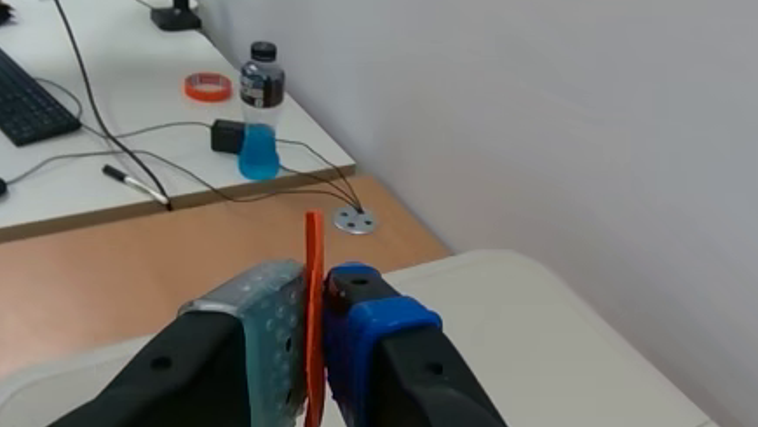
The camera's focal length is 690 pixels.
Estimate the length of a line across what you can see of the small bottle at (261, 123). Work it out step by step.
Physical span ≈ 23.2 cm
Opposite edges: (260, 180), (263, 42)
Span in the image = √((263 - 260)² + (180 - 42)²) = 138 px
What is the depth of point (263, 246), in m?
1.035
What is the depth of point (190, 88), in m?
1.361
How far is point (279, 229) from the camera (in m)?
1.073
